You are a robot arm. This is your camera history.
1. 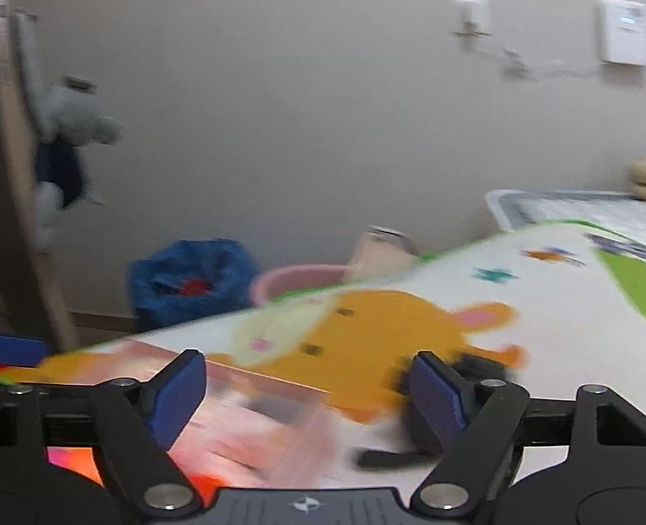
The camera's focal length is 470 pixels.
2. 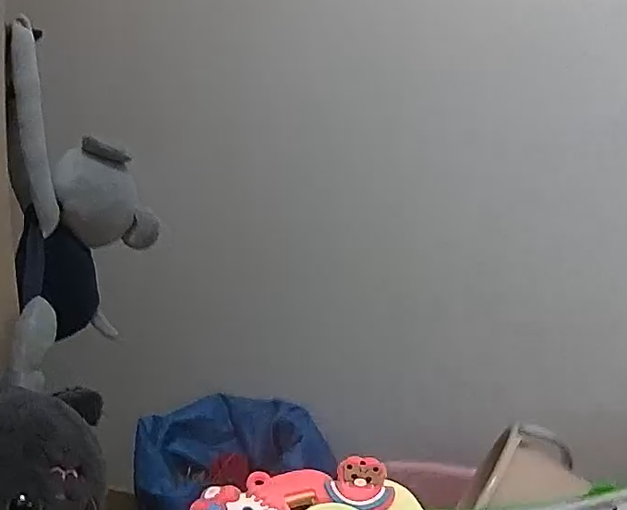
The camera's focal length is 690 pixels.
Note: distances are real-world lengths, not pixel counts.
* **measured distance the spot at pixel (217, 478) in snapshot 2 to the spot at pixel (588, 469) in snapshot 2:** 66.8 cm
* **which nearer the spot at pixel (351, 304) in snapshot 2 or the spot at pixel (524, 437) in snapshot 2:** the spot at pixel (524, 437) in snapshot 2
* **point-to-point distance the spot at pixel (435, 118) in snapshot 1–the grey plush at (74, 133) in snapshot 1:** 80.3 cm
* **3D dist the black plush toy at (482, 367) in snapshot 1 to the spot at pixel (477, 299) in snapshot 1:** 16.7 cm
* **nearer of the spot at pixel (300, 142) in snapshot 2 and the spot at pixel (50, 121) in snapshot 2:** the spot at pixel (300, 142) in snapshot 2
